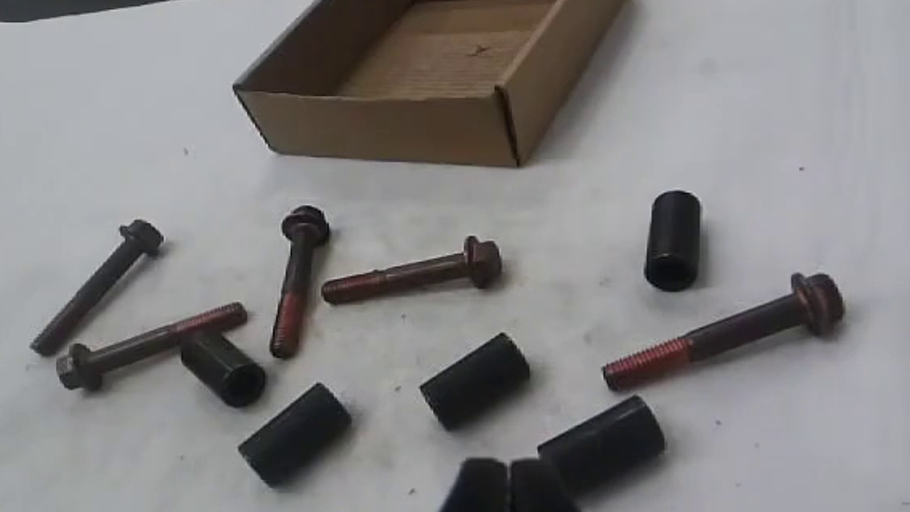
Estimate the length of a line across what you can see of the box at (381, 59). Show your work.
Physical span ≈ 16.4 cm
Edge pixels: (259, 59), (588, 59)
Span in pixels = 588 - 259 = 329 px
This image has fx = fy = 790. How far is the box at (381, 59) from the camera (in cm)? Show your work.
Distance = focal length * physical span / span in pixels = 790 * 16.4 / 329 = 39.4 cm
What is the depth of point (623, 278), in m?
0.285
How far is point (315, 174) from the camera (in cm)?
39.0
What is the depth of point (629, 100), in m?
0.360
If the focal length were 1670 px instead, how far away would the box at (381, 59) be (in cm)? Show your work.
Distance = focal length * physical span / span in pixels = 1670 * 16.4 / 329 = 83.2 cm
